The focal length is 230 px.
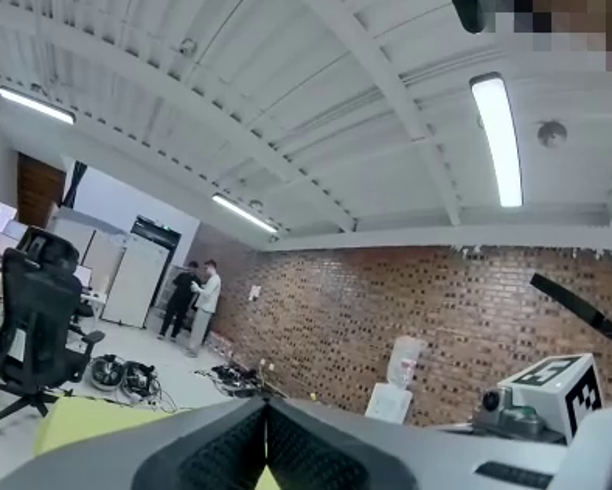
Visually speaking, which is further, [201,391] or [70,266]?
[201,391]

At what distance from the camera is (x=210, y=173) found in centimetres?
346.2

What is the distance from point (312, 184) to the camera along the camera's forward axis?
10.222 ft

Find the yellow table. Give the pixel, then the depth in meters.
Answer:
(98,419), 0.327 meters

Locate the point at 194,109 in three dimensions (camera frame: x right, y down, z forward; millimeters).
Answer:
(-1026, -1378, 2055)

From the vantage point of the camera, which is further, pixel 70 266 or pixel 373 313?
pixel 373 313

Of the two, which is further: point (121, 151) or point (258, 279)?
point (258, 279)

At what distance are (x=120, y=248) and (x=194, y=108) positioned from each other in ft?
10.70

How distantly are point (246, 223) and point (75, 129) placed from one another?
338.3 cm

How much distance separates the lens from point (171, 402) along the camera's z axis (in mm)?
1675

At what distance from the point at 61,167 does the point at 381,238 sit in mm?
5971

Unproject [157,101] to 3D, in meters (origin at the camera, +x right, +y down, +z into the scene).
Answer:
(-1.547, -1.671, 2.158)

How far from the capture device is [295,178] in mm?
2897

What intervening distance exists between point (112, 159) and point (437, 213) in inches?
184.98

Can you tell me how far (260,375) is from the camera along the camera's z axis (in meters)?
3.42

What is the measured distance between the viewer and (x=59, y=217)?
2.91 m

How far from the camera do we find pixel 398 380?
1.98 meters

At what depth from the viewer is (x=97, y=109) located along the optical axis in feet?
7.42
